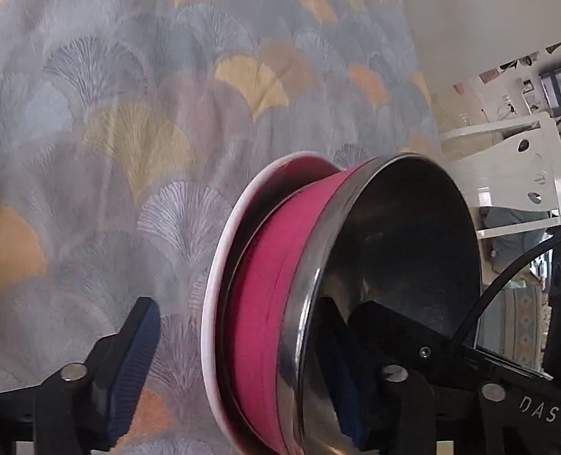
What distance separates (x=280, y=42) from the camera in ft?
0.780

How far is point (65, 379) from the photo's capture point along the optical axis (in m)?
0.068

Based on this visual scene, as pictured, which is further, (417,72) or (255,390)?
(417,72)

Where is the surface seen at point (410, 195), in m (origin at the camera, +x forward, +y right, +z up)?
(0.133, 0.052, 0.012)

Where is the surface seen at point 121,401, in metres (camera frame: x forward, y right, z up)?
(0.073, -0.038, -0.044)

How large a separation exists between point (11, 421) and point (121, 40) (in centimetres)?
18.2

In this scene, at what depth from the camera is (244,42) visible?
8.41 inches

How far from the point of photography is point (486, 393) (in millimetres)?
69

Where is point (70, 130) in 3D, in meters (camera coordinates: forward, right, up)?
(0.135, -0.095, 0.045)

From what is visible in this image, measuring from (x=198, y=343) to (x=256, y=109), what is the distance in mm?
143

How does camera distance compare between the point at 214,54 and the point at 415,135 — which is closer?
the point at 214,54

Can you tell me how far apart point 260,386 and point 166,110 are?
14.5cm

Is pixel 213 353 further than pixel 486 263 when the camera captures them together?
No

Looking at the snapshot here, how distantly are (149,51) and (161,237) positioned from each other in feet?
0.342

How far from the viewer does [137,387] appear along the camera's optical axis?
0.087 meters

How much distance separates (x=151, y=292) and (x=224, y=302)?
0.072m

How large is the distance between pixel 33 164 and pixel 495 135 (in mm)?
1255

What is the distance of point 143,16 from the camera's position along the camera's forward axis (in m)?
0.167

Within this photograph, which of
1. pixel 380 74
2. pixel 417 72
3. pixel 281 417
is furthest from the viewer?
pixel 417 72

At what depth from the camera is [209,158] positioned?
0.183 meters

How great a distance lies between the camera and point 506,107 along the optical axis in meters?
3.323

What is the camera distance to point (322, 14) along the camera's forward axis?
28.5cm

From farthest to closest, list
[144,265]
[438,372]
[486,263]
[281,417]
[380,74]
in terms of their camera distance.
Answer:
[486,263]
[380,74]
[144,265]
[438,372]
[281,417]
